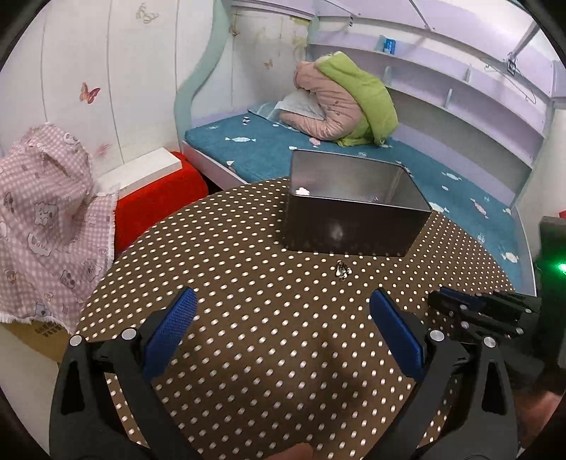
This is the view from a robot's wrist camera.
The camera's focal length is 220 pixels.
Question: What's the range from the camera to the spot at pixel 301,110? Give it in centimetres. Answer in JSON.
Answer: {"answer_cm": 117.1}

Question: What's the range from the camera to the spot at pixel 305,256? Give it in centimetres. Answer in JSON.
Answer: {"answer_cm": 21.8}

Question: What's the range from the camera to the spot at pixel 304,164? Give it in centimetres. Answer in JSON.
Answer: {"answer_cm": 25.0}

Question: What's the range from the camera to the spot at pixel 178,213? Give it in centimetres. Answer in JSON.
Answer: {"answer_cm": 25.0}

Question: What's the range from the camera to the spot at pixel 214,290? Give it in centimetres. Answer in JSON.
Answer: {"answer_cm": 18.2}

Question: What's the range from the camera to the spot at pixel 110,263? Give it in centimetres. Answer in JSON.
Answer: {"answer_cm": 69.8}

